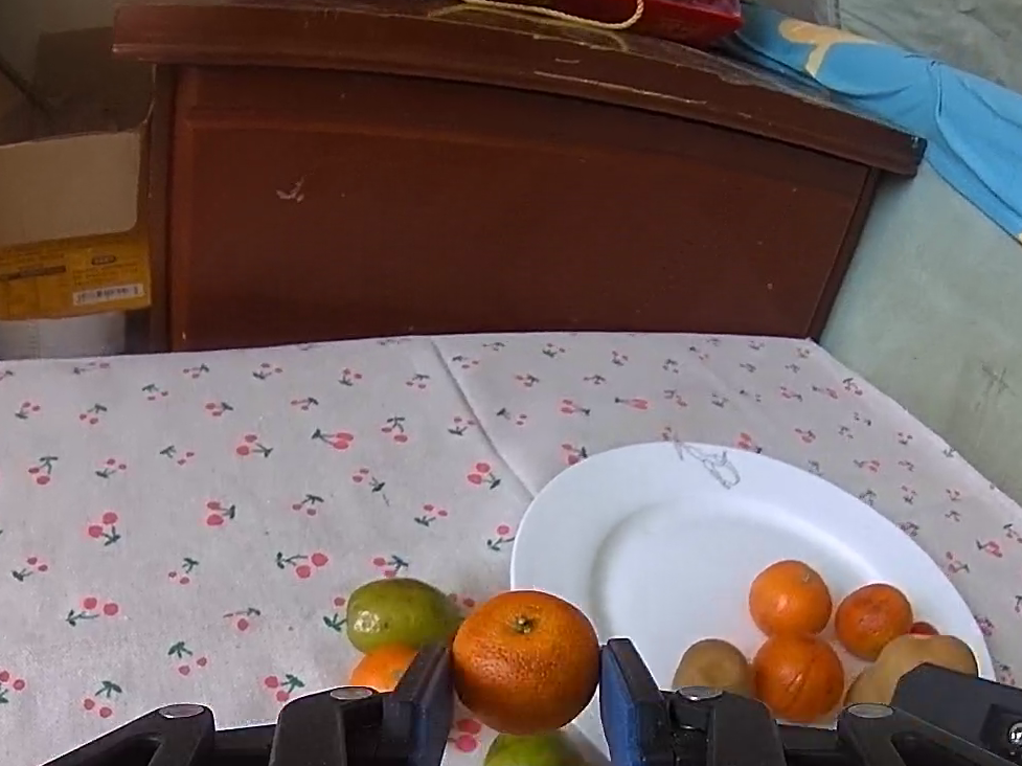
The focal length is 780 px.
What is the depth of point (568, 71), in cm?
35.8
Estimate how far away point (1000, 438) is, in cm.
41.9
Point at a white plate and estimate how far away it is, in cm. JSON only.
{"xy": [656, 539], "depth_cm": 31.8}
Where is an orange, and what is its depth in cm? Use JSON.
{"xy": [522, 656], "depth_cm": 13.8}
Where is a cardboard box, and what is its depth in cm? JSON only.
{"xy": [58, 147], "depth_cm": 40.7}
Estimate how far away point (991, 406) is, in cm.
42.5
